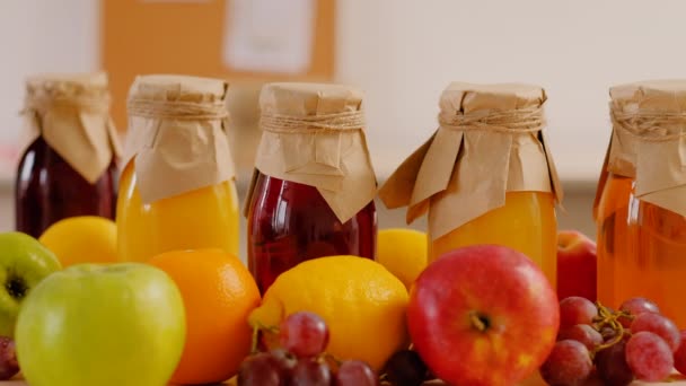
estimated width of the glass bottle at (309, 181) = 6.6 cm
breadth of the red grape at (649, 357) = 2.6 cm
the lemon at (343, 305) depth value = 78.7 cm
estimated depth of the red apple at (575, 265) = 94.3 cm
